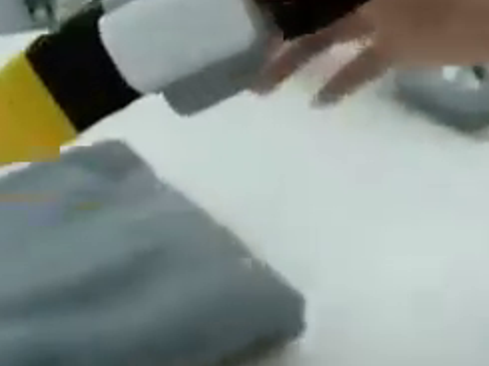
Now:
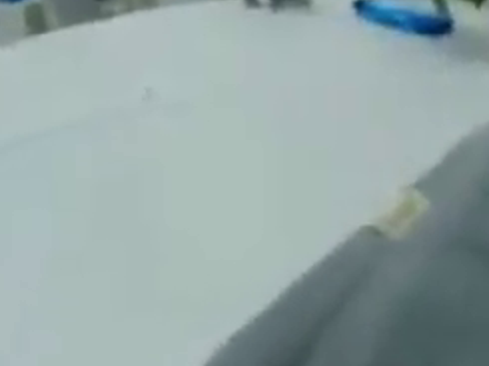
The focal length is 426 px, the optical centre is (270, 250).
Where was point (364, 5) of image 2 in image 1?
hidden
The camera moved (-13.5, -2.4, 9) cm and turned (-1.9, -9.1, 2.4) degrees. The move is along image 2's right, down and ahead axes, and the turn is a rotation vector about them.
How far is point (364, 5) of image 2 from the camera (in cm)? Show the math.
Same point in image 1: hidden, so can't triangulate
Depth by eye ≈ 63.9 cm
